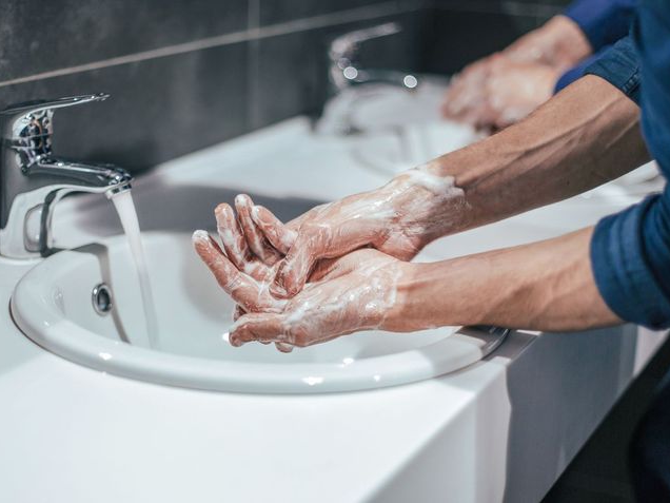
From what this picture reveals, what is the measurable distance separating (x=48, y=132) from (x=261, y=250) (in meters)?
0.26

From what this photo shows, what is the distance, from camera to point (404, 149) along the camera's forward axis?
162 cm

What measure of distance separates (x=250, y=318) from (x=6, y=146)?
0.33m

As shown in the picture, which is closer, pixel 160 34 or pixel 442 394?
pixel 442 394

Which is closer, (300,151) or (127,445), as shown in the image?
(127,445)

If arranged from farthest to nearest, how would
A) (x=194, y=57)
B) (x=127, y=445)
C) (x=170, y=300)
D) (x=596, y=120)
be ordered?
(x=194, y=57), (x=170, y=300), (x=596, y=120), (x=127, y=445)

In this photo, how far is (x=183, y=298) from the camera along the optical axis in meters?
1.07

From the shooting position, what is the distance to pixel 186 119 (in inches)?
51.5

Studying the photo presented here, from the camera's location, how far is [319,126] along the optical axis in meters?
1.60

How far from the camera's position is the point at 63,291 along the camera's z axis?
911mm

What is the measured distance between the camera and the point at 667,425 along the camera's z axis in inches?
40.3

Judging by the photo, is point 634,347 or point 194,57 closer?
point 634,347

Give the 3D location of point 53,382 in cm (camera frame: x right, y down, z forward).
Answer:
(-23, 11, 73)

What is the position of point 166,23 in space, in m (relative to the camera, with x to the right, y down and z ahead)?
(-0.23, -0.31, 1.22)

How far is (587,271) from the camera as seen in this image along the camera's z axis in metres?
0.68

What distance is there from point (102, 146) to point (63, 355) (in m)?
0.46

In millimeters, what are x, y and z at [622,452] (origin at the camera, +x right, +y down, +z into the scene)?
(385, 270, 1194)

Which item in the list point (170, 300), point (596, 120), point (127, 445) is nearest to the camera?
point (127, 445)

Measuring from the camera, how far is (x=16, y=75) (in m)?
1.00

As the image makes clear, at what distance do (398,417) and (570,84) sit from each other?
1.42ft

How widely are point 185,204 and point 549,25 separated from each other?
0.79m

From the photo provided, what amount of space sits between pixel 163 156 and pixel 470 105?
0.55m

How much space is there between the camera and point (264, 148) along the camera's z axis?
1.45 metres
